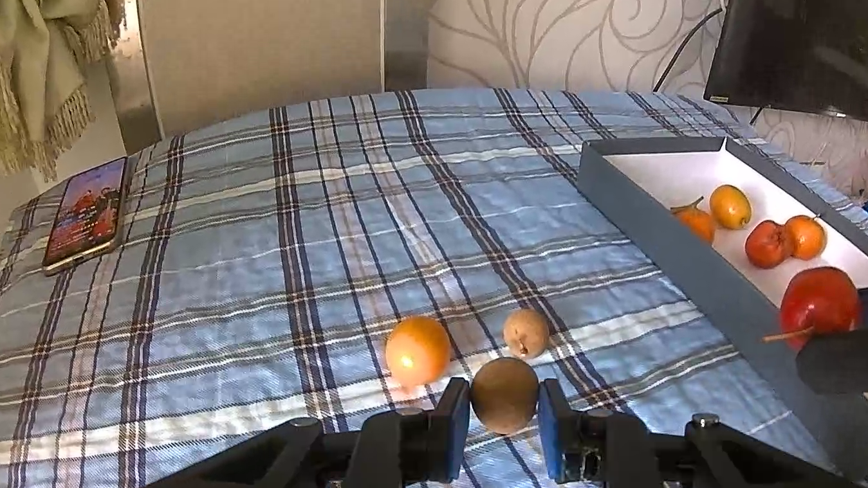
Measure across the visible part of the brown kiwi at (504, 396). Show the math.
Real size ≈ 2.4 cm
Endpoints: (504, 357), (504, 434)
Size in pixels = 434 - 357 = 77 px
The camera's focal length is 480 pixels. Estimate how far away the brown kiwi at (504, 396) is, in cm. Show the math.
Distance from the camera = focal length · real size / size in pixels = 480 · 2.4 / 77 = 15.0 cm
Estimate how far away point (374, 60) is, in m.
0.51
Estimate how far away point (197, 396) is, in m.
0.20
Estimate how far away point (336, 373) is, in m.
0.22
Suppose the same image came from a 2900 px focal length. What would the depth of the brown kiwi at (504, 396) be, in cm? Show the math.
Distance from the camera = focal length · real size / size in pixels = 2900 · 2.4 / 77 = 90.4 cm
